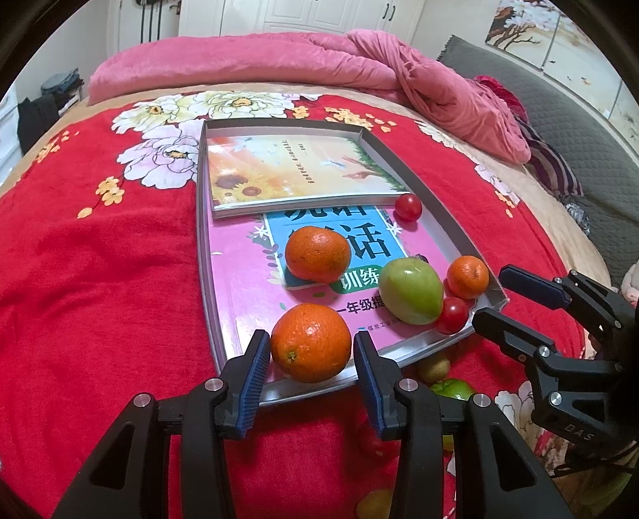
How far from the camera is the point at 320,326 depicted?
0.334 ft

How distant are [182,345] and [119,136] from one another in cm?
31.0

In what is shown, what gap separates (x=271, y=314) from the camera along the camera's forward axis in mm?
151

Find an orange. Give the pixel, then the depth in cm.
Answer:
(310,344), 9.5 cm

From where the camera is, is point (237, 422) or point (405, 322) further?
point (405, 322)

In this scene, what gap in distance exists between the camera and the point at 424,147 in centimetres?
38.5

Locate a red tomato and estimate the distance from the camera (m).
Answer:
[452,314], 0.156 m

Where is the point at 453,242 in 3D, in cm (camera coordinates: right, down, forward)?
(13.5, -1.9, 22.6)

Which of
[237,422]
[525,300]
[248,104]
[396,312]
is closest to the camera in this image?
[237,422]

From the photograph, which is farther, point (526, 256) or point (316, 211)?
point (526, 256)

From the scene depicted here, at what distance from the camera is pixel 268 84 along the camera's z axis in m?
0.507

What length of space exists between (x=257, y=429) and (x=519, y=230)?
437mm

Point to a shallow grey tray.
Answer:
(205, 239)

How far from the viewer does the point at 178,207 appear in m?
0.185

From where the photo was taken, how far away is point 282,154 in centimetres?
26.0

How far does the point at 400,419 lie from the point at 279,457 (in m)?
0.082

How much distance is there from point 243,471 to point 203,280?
0.108 meters

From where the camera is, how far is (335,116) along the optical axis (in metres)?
0.384

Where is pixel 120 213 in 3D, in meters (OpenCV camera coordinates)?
(-0.168, -0.042, 0.159)

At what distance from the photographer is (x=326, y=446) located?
111 mm
